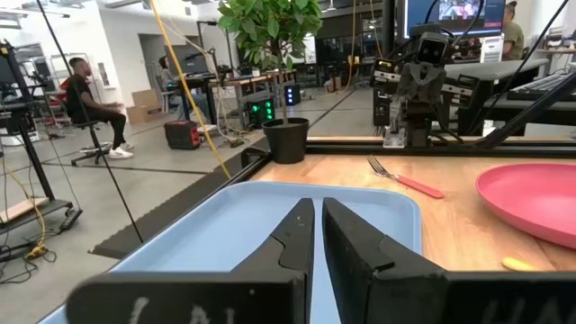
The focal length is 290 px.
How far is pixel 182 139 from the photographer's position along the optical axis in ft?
14.342

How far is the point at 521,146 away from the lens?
65.8 cm

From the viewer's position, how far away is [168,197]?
108.78 inches

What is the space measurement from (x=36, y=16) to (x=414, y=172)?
23.142ft

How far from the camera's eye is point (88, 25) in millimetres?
5632

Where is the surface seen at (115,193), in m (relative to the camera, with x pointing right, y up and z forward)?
(-1.868, -0.300, 3.094)

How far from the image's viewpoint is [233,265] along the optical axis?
38.5cm

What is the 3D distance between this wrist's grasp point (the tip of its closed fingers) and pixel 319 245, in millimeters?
310

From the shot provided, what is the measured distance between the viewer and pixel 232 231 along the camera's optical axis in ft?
1.524

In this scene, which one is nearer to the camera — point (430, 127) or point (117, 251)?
point (430, 127)

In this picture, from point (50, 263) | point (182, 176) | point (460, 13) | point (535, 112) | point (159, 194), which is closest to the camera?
point (535, 112)

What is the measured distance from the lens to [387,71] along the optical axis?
0.560 m

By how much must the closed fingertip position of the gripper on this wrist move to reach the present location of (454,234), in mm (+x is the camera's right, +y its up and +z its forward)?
(217, -77, 292)

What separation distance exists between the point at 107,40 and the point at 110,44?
0.245 ft

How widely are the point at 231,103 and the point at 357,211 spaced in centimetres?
493.6

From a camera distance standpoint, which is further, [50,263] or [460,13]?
[50,263]

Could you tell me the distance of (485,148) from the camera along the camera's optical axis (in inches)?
26.13

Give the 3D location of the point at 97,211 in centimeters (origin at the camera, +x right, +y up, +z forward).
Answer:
(-180.4, -43.1, 270.3)

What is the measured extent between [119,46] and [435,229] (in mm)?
7091

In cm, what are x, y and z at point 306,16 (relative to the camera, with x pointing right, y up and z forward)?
(3.4, 31.7, 62.0)

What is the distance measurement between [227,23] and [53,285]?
202.9 cm

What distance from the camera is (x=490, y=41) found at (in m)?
1.276

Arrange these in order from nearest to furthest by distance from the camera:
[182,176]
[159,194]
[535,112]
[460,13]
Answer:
[535,112] < [460,13] < [159,194] < [182,176]

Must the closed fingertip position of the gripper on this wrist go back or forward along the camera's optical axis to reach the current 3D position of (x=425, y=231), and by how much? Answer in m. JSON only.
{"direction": "forward", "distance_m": 0.304}

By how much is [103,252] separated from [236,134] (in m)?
2.988

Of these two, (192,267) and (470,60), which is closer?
(192,267)

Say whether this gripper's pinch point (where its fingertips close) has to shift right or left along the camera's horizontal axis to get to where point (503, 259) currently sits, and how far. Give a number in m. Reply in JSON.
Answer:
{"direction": "right", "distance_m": 0.243}
